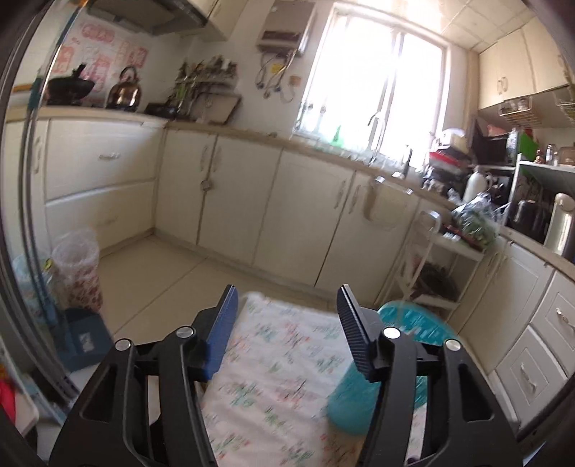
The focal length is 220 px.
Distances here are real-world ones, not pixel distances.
<question>What's the straight distance from the point at <324, 319> over to the point at <456, 255>?</question>
<answer>1012 mm.</answer>
<question>depth of the point at <263, 214></question>
<answer>1132 mm.</answer>
<question>Which one is closer to the lens, the point at <164, 250> or the point at <456, 255>, in this image?</question>
<answer>The point at <456, 255>.</answer>
<question>The point at <324, 319> vs the point at <387, 297>: is the first one nearer the camera?</question>
<answer>Yes.</answer>
<question>Not the pixel distance, the real one: how far is the point at <340, 164> from the point at <285, 165>?</question>
<answer>265 mm.</answer>
